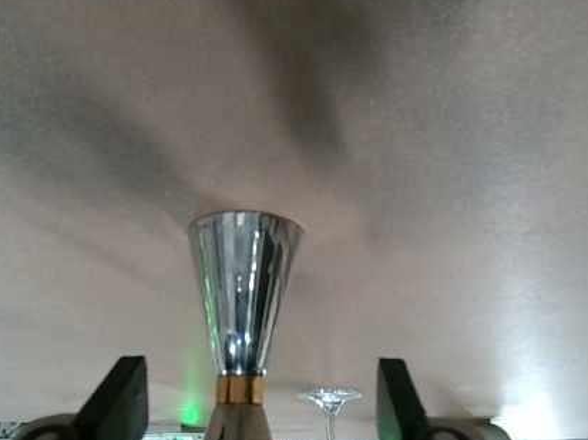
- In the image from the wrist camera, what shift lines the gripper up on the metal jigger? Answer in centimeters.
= 0.7 left, 4.4 up
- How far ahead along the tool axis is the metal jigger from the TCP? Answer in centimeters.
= 1.6
